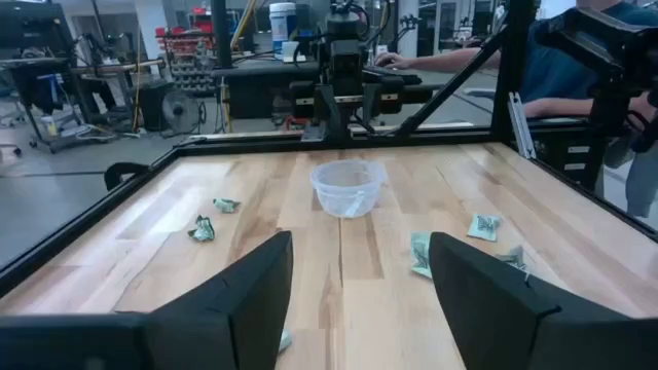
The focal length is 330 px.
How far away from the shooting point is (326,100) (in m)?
0.54

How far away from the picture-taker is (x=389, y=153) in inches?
27.76

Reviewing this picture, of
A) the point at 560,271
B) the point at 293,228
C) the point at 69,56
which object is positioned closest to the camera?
the point at 560,271

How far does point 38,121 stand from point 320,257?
14.633 feet

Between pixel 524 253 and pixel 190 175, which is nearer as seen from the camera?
pixel 524 253

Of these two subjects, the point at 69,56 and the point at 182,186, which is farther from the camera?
the point at 69,56

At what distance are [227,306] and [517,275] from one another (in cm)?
6.2

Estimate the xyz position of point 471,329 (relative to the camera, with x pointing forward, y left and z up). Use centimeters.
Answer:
(8.0, -3.4, -3.4)

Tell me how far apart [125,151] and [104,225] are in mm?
3356

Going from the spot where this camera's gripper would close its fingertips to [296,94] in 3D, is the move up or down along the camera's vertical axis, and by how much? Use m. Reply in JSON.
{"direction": "up", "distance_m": 0.179}

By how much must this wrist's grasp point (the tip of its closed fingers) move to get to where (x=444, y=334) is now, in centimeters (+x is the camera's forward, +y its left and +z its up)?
(18.1, -8.9, -10.9)

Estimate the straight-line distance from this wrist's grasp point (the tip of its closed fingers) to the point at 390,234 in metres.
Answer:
0.33

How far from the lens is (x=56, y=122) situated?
3.48m

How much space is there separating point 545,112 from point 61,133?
4.32 m

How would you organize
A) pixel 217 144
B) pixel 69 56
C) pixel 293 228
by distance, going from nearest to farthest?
pixel 293 228, pixel 217 144, pixel 69 56

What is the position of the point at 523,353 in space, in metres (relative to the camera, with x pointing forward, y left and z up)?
(0.062, -0.036, -0.031)

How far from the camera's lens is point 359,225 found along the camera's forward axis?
451 mm

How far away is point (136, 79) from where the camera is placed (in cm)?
368.8

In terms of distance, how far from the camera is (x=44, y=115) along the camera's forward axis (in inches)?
137.02

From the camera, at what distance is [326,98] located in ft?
1.75

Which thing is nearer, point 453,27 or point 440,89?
point 440,89

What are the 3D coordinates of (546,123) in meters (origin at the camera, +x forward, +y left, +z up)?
(0.774, -0.503, 0.152)

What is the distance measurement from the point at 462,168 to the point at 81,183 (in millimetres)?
3036

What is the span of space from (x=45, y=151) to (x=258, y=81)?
3625 millimetres

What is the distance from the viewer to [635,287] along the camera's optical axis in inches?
13.04

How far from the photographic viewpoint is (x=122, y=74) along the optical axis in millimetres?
3515

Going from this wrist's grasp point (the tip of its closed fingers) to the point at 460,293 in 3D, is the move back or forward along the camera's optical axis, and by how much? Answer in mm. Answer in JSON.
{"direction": "back", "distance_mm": 24}
